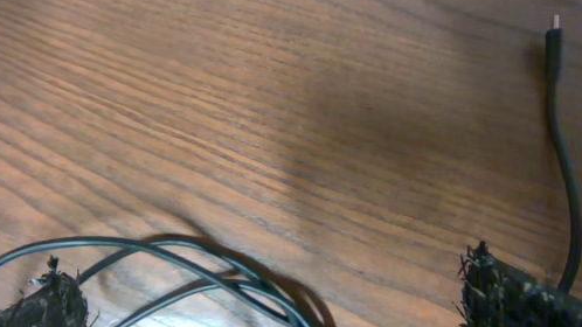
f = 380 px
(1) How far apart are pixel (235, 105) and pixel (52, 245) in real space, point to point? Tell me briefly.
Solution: The distance separating pixel (235, 105) and pixel (52, 245) is roughly 135mm.
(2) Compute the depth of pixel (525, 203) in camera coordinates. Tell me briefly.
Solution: From the viewpoint of this photo, pixel (525, 203) is 206mm away.
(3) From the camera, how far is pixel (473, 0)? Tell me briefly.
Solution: The estimated depth of pixel (473, 0) from the camera is 226mm.
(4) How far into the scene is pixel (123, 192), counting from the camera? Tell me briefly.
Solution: Looking through the camera, pixel (123, 192) is about 216mm away.
